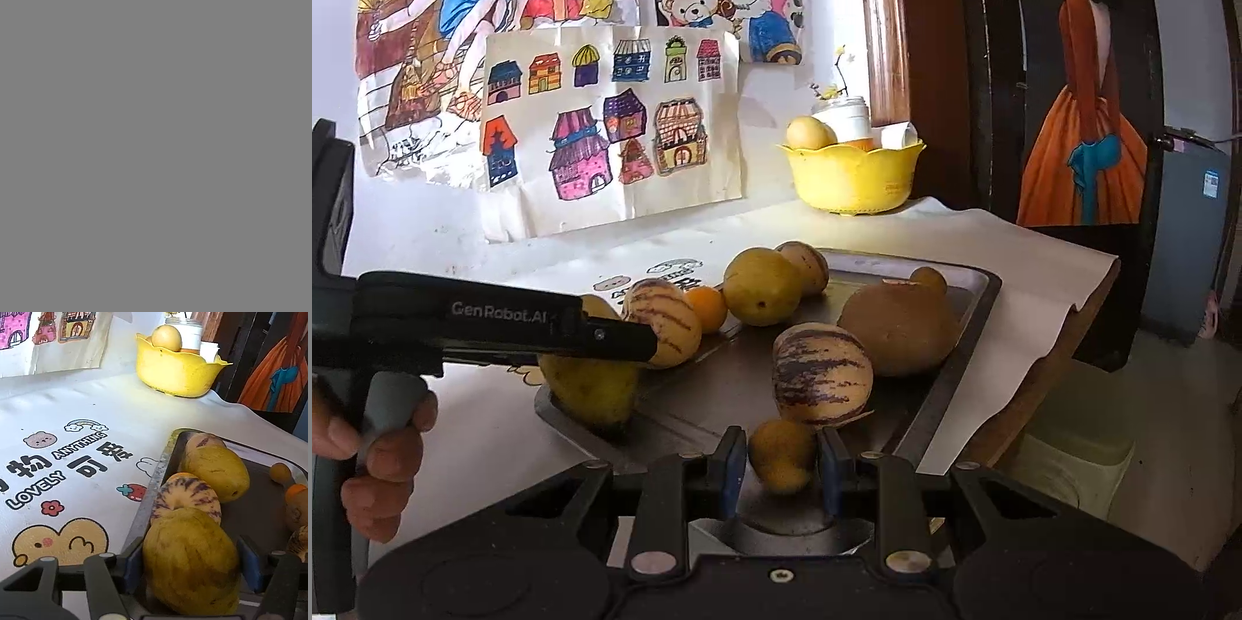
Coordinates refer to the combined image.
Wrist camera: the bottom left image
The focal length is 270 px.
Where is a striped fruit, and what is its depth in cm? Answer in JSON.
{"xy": [186, 496], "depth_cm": 17.3}
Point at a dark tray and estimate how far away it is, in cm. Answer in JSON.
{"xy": [256, 513], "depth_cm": 27.2}
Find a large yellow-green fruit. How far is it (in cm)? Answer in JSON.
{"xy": [191, 562], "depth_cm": 11.3}
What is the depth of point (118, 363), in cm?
53.5
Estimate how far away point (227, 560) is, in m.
0.119
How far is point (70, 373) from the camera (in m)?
0.413
